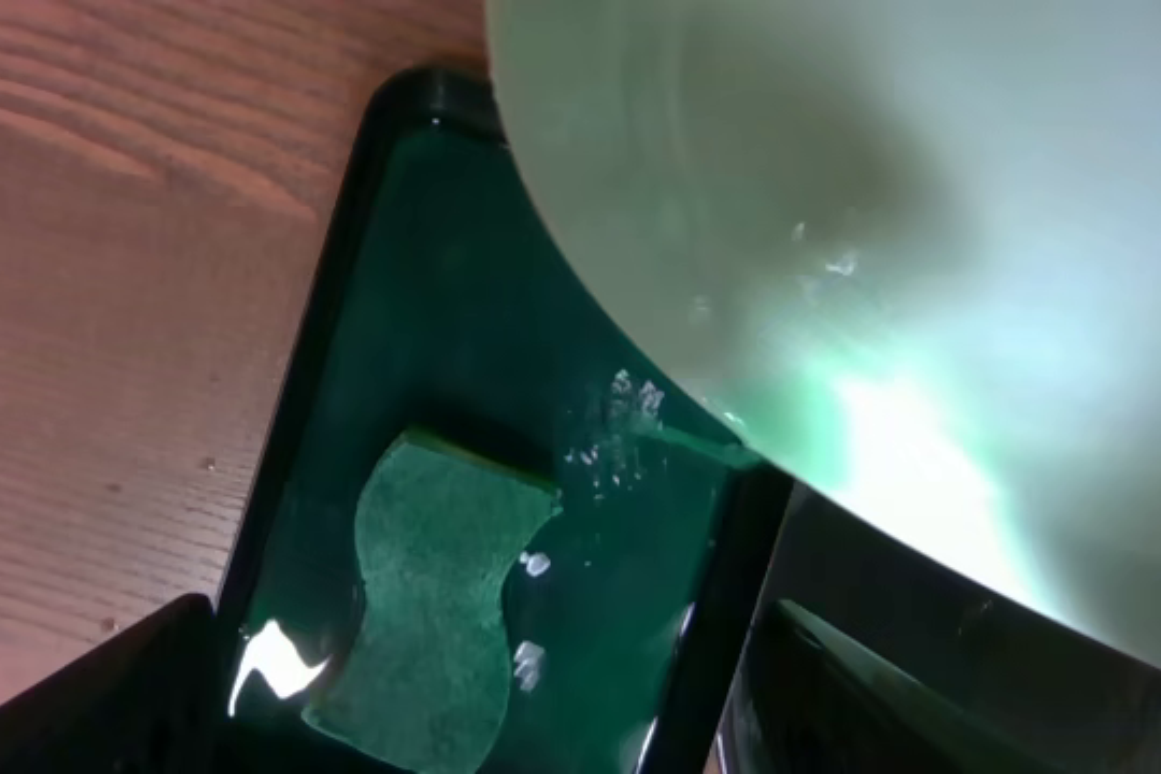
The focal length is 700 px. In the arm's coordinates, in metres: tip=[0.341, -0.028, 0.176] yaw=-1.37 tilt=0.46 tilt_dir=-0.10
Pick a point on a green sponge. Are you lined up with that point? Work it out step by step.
Green sponge: at (450, 508)
Spot straight below the gripper: (420, 473)
Error right in the picture ≈ 0.011 m
Error up in the picture ≈ -0.012 m
Picture right, in the arm's axes = (cos(yaw), sin(yaw)) = (cos(-1.37), sin(-1.37)) = (0.199, -0.980)
Picture up, in the arm's axes = (-sin(yaw), cos(yaw)) = (0.980, 0.199)
Move = error right × picture right + error up × picture up = 0.011 × (0.199, -0.980) + (-0.012) × (0.980, 0.199) = (-0.010, -0.013) m
Goal = tip + move = (0.341, -0.028) + (-0.010, -0.013) = (0.331, -0.041) m
Length of the move = √((-0.010)² + (-0.013)²) = 0.016 m
Lined up (within 0.02 m)? 0.016 < 0.02, so yes
